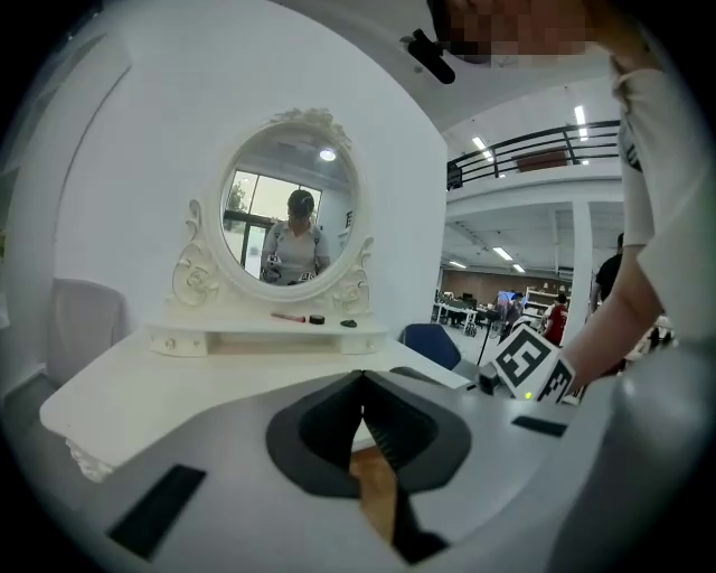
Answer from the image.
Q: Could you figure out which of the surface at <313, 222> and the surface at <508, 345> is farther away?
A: The surface at <313, 222>.
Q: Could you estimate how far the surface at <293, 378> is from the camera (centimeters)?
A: 36.2 centimeters.
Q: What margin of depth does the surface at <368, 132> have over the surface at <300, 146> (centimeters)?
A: 9.8 centimeters.
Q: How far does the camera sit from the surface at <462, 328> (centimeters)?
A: 481.5 centimeters.
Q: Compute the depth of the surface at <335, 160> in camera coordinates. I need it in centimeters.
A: 53.4 centimeters.
